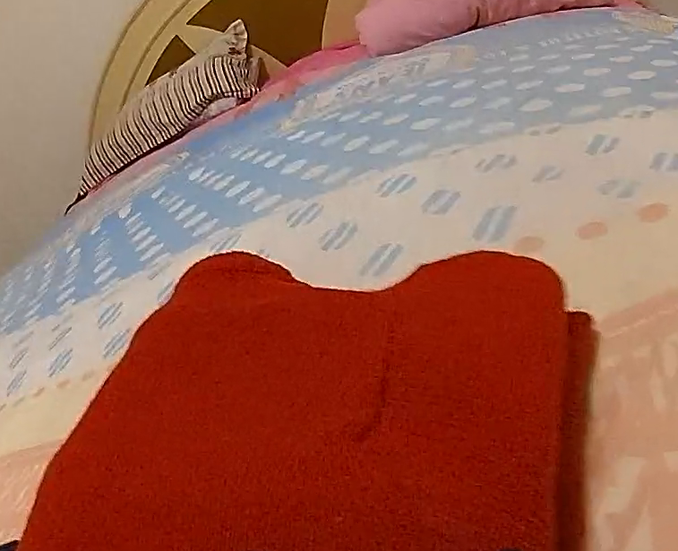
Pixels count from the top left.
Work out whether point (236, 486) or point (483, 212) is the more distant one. Point (483, 212).
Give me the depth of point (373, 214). Around 37.7cm.
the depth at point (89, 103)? Around 184.4cm.
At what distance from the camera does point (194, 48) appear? Around 166.7cm.
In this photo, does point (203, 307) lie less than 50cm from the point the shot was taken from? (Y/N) Y.
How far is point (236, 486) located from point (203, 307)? Around 11.7cm.
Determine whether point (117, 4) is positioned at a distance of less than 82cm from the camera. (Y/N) N.
